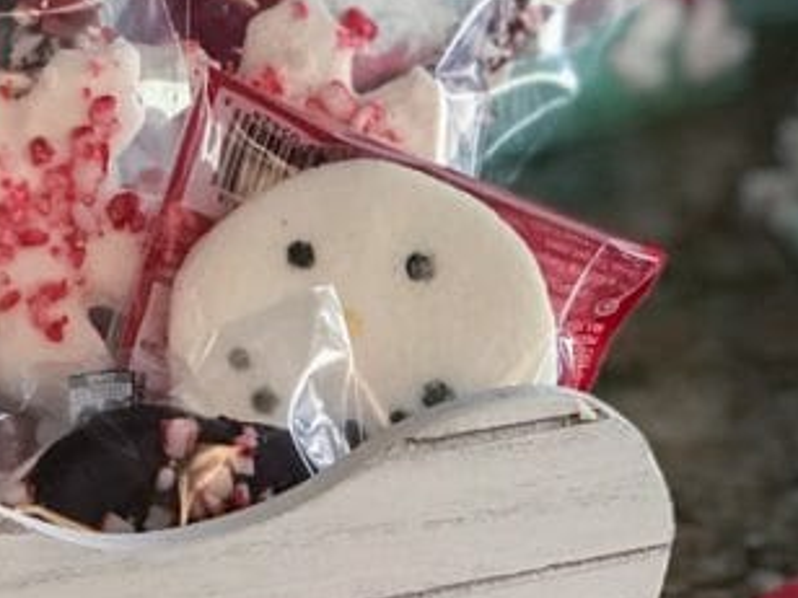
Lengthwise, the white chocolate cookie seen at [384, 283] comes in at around 63 millimeters.
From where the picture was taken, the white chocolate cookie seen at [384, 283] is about 815 millimeters away.
